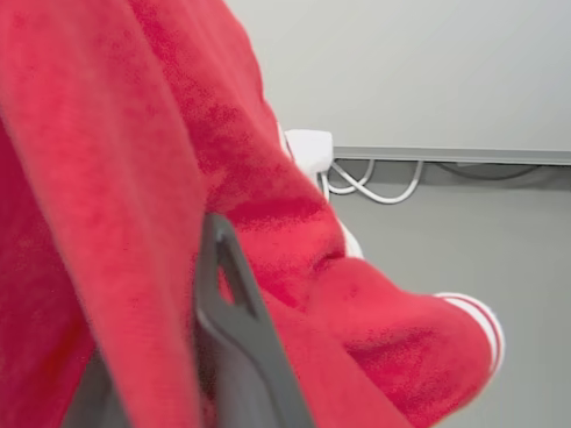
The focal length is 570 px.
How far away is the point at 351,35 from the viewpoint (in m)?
0.645

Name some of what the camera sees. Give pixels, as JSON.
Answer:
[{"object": "red garment", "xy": [12, 137]}]

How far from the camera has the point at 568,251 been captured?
70.1 cm

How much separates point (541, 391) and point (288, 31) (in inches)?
17.82

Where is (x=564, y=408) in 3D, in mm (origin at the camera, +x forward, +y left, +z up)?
(574, -257, -181)

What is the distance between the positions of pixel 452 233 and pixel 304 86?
0.843 feet

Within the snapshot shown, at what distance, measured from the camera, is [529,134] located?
27.26 inches

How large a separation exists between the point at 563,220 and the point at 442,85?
0.227 m

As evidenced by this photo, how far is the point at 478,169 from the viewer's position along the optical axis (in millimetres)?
812

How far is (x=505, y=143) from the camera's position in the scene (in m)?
0.708

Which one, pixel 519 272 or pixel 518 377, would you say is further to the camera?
pixel 519 272

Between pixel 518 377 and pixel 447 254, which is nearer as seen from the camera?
pixel 518 377

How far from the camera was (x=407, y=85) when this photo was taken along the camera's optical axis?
0.676 metres

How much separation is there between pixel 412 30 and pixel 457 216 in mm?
250

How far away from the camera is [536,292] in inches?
26.26

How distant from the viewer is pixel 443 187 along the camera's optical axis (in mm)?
796

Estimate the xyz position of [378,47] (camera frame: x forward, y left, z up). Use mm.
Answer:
(650, -101, 185)
